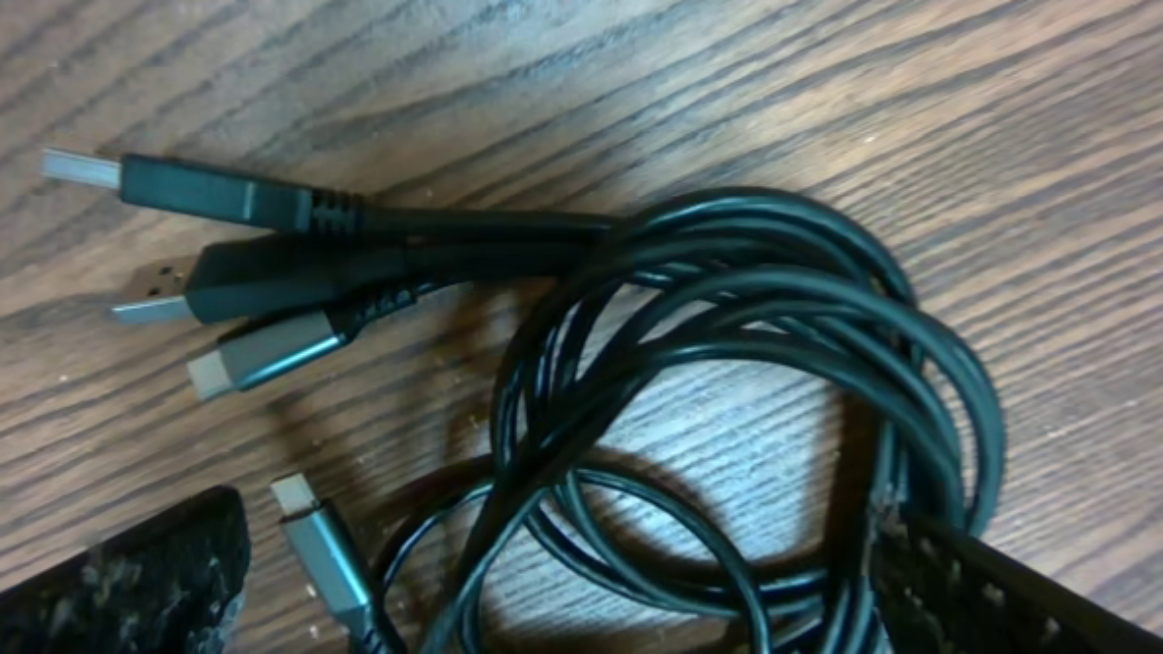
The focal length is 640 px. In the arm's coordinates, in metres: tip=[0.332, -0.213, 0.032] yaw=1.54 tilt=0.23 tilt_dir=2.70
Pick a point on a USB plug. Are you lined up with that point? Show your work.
USB plug: at (173, 187)
Going straight down, the gripper lands at: (552, 449)
Offset right in the image ≈ -0.066 m
Offset up in the image ≈ 0.048 m
Image right, in the arm's axes = (cos(yaw), sin(yaw)) = (cos(1.54), sin(1.54)) = (0.031, 1.000)
Image up, in the arm's axes = (-sin(yaw), cos(yaw)) = (-1.000, 0.031)
Move = offset right × image right + offset up × image up = -0.066 × (0.031, 1.000) + 0.048 × (-1.000, 0.031) = (-0.050, -0.065) m
New position = tip + move = (0.332, -0.213) + (-0.050, -0.065) = (0.282, -0.278) m
Length of the move = √((-0.050)² + (-0.065)²) = 0.082 m
Lined up (within 0.02 m)? 0.082 ≥ 0.02, so no
